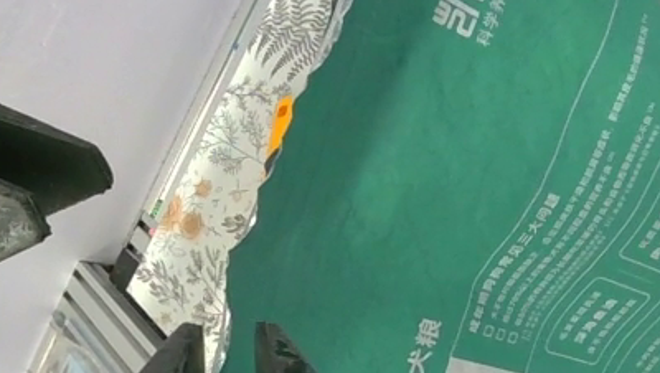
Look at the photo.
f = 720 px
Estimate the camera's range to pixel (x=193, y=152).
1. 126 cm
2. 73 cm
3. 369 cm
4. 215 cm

2

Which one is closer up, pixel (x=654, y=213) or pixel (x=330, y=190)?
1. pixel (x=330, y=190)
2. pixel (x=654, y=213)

1

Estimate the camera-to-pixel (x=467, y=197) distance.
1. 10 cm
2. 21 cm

2

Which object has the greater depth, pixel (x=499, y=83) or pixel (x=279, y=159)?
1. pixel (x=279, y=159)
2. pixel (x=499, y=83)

2

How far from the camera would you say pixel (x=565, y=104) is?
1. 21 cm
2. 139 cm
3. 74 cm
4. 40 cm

1

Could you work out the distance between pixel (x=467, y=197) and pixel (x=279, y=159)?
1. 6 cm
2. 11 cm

1

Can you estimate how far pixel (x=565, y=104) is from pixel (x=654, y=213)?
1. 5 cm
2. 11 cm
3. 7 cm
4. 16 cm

1

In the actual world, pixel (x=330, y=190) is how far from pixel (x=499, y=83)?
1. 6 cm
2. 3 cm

1

